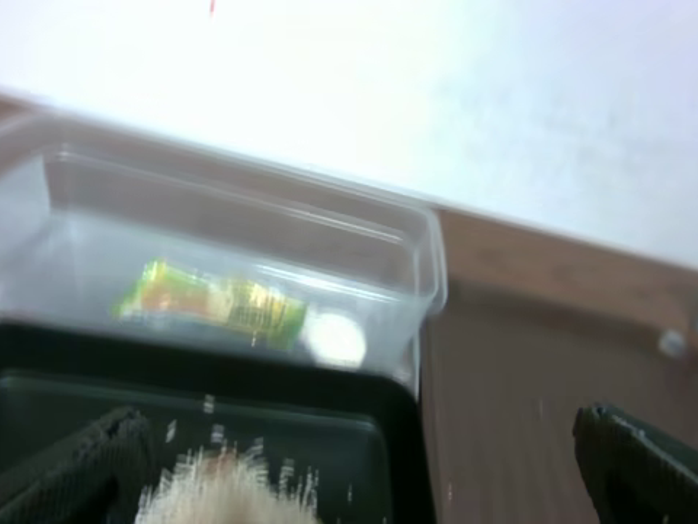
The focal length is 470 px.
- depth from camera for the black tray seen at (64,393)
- It's roughly 29.0cm from the lens.
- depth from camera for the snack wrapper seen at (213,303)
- It's roughly 34.5cm from the lens.
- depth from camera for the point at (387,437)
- It's roughly 31.2cm from the lens.
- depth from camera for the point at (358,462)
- It's roughly 29.5cm from the lens.
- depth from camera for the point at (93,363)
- It's roughly 29.4cm from the lens.
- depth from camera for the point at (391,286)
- It's roughly 45.1cm from the lens.
